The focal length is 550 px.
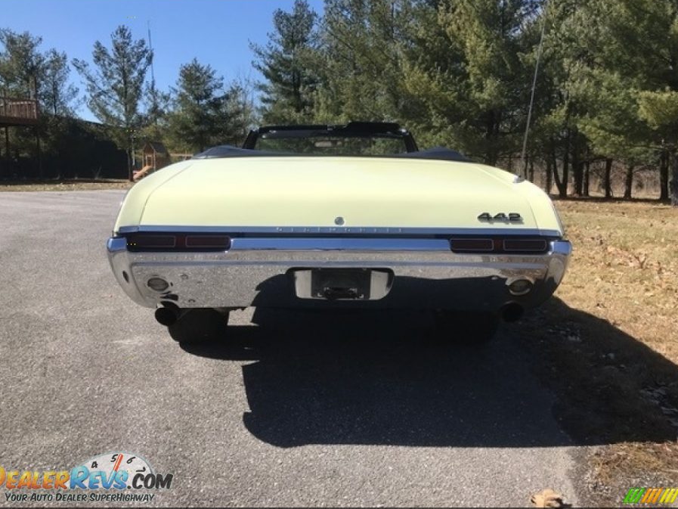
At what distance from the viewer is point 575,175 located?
3078 centimetres

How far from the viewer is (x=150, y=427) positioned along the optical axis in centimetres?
254

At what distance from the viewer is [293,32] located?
30.5 m

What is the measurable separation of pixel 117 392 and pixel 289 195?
55.4 inches

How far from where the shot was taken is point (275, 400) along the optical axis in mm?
2821

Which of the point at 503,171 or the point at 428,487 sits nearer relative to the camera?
the point at 428,487

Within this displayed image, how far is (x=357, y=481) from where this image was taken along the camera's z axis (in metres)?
2.16

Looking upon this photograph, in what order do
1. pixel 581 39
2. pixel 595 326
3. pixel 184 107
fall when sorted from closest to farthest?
pixel 595 326 → pixel 581 39 → pixel 184 107

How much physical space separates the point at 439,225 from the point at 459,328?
1.24m

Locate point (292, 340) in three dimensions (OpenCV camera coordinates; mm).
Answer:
(-315, 579, 3695)

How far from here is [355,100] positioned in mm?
22555

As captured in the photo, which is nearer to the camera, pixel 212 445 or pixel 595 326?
pixel 212 445

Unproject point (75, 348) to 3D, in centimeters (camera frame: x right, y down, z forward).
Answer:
(-166, 59, 348)

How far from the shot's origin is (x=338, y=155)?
139 inches

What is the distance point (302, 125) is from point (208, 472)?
10.3 ft

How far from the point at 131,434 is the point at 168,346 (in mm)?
1108

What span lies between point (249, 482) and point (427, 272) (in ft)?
3.76

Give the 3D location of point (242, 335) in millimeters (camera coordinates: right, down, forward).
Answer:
(-668, 558, 3794)

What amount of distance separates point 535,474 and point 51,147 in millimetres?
36481

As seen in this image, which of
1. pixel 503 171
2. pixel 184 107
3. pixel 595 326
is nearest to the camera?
pixel 503 171

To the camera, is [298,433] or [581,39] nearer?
[298,433]

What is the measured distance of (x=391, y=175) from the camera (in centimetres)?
283

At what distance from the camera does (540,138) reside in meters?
19.7
